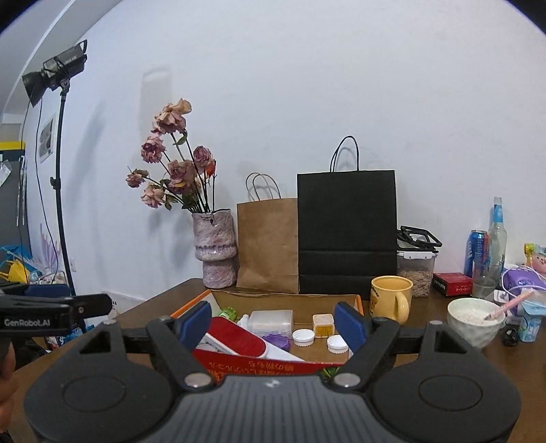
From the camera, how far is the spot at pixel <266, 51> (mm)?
682
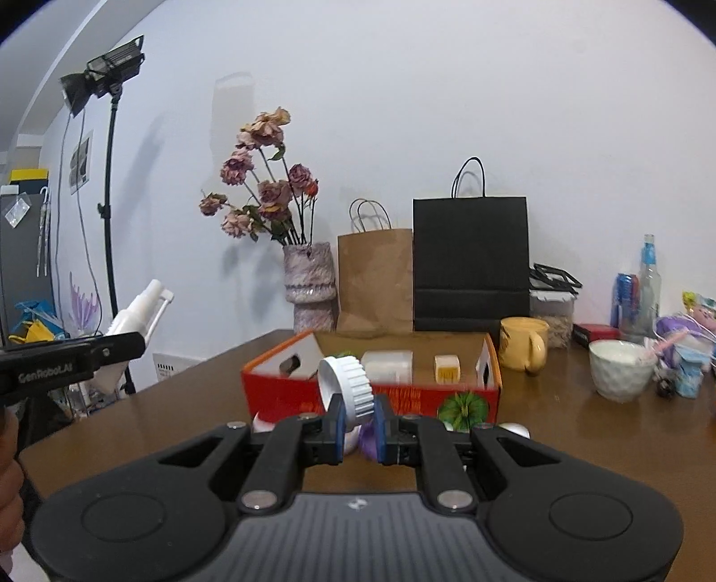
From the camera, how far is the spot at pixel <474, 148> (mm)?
704
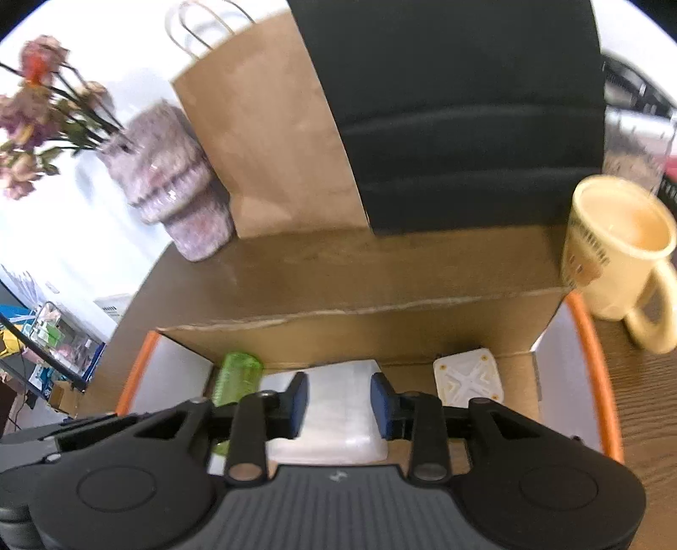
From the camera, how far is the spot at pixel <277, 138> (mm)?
313
